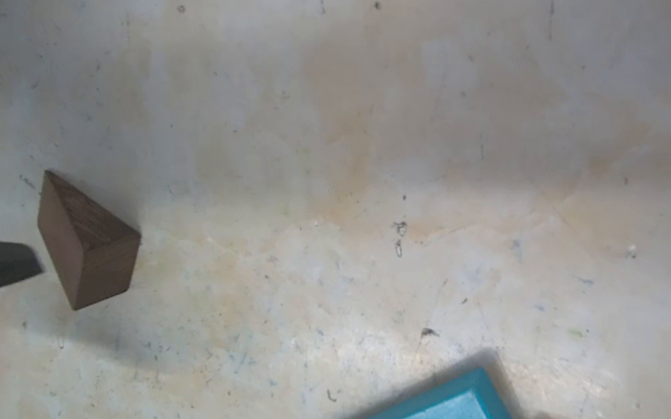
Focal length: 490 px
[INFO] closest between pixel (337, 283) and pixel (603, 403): pixel (603, 403)
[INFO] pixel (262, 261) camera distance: 0.20 m
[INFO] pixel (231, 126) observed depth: 0.19 m
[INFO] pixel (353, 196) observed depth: 0.17 m
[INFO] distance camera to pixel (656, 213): 0.13 m
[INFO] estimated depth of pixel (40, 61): 0.24 m
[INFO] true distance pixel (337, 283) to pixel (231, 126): 0.07 m
